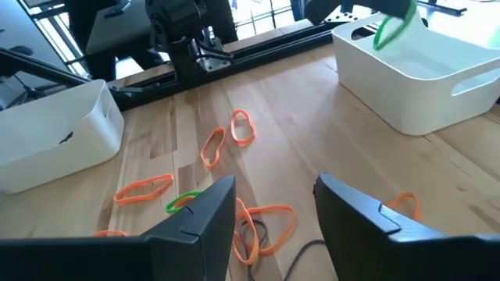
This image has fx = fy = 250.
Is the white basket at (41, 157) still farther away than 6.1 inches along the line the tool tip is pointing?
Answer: yes
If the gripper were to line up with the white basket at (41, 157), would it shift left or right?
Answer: Left, as far as I can tell.
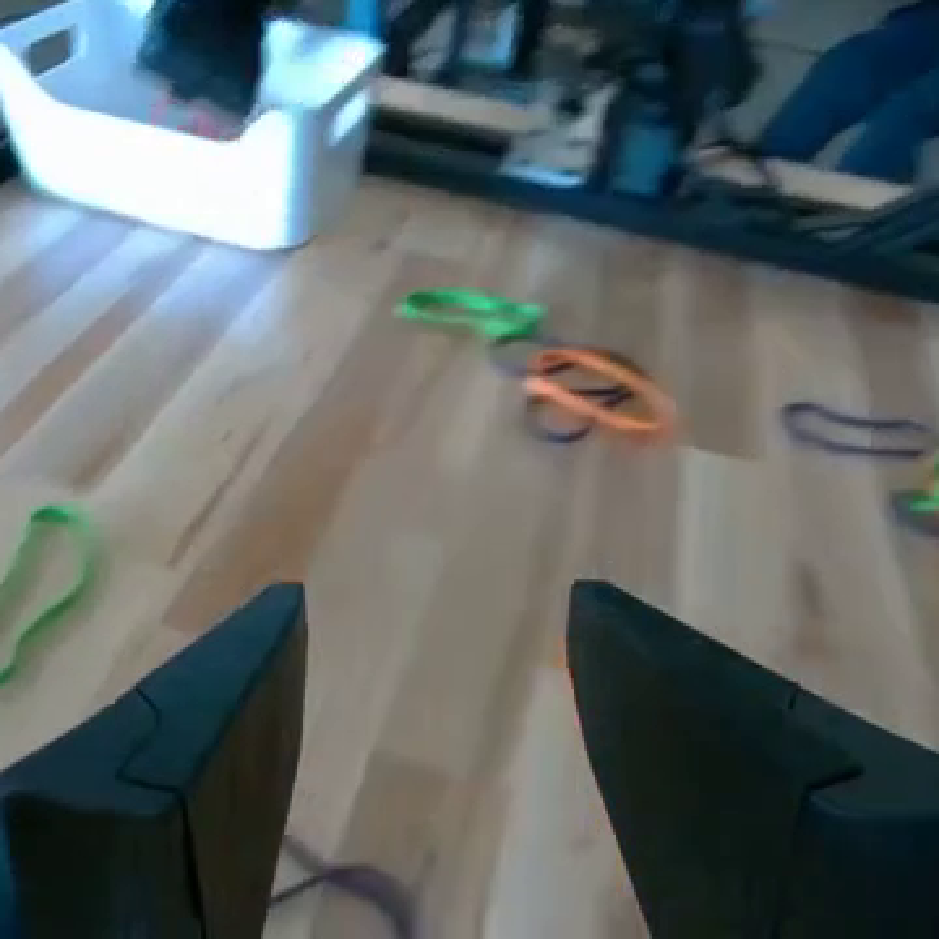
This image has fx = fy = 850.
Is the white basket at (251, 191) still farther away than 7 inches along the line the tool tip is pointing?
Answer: yes
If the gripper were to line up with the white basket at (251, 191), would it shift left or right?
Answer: Left, as far as I can tell.
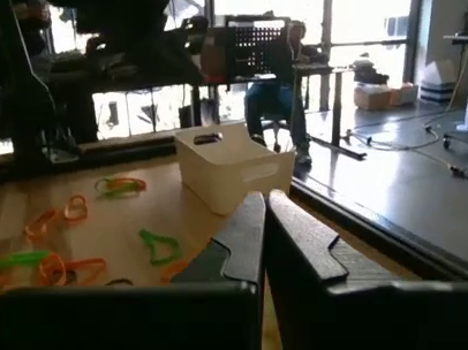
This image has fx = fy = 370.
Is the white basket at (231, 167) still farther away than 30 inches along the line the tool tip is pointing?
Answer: no
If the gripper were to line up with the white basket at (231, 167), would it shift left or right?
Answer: Left, as far as I can tell.
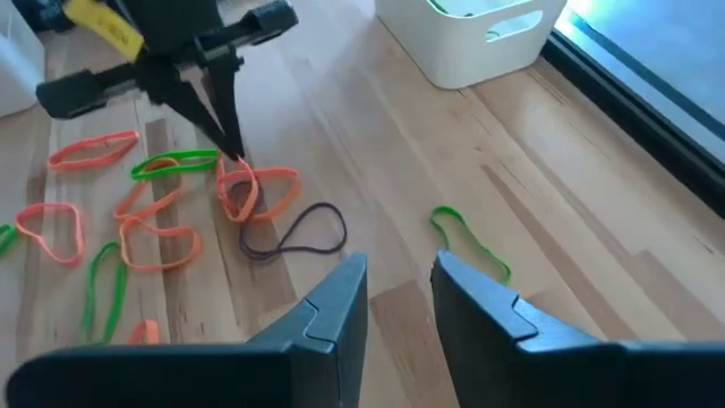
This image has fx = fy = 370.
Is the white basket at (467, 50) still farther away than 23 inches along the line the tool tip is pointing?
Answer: no
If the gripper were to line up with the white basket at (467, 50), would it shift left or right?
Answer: Right, as far as I can tell.
